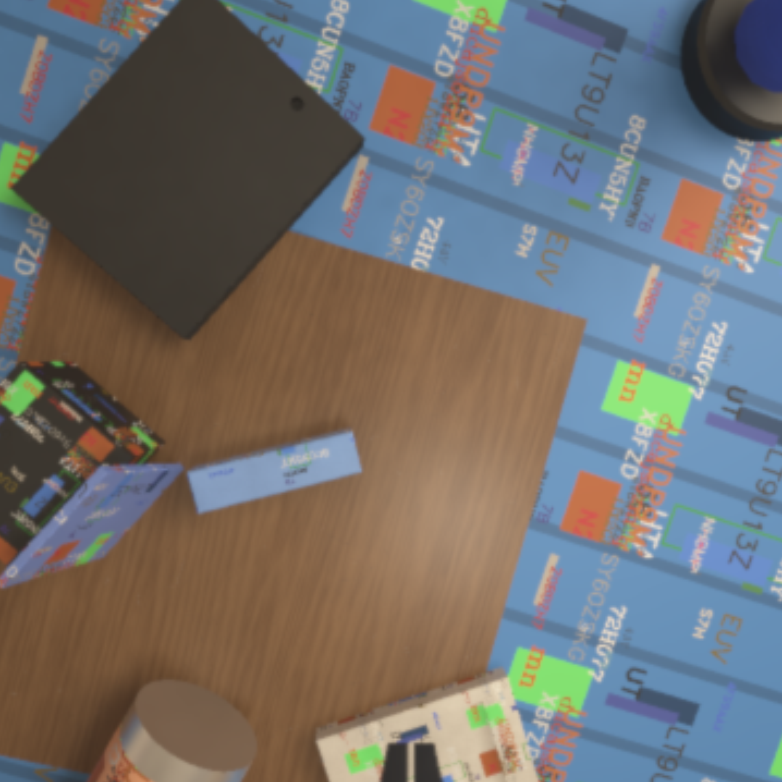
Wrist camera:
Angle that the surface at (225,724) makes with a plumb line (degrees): 0°
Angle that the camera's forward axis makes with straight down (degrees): 5°
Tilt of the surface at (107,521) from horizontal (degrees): 79°
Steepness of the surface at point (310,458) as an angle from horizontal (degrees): 0°
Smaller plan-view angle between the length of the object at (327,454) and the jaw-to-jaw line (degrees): 13°
